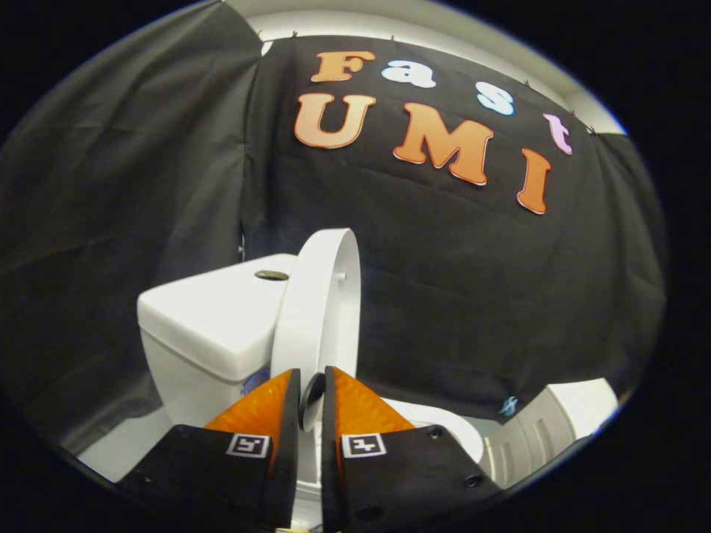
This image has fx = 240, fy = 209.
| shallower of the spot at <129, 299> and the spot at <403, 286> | The spot at <129, 299>. |
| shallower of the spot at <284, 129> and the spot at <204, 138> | The spot at <204, 138>. |
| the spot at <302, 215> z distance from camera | 1109 millimeters. |
